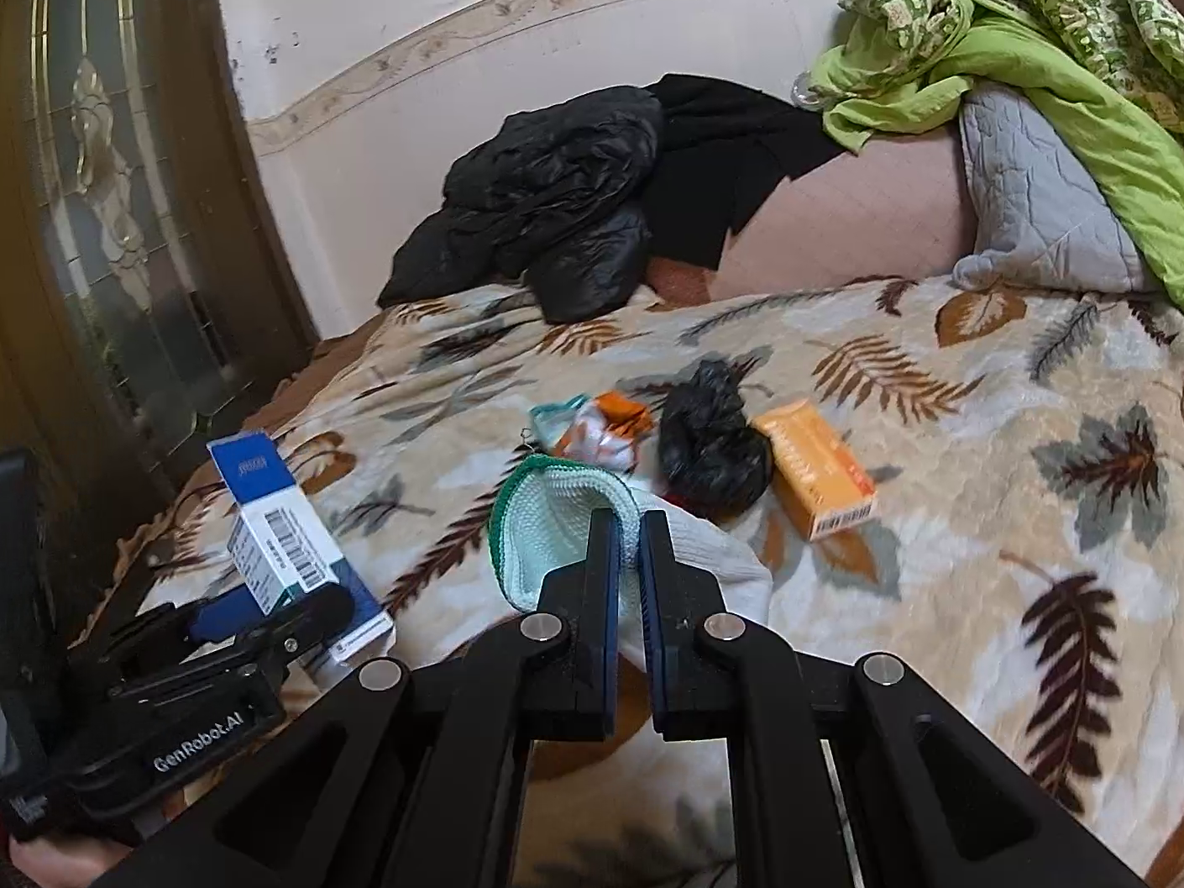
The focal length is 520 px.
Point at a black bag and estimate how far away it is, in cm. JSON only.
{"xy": [709, 440], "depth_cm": 30.3}
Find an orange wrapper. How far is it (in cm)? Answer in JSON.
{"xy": [604, 432], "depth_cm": 33.3}
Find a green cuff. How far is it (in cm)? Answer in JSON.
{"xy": [562, 524], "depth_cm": 13.6}
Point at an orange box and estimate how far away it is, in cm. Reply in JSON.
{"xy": [822, 470], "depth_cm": 29.1}
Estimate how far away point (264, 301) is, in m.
1.00
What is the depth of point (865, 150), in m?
0.60
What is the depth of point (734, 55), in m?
0.77
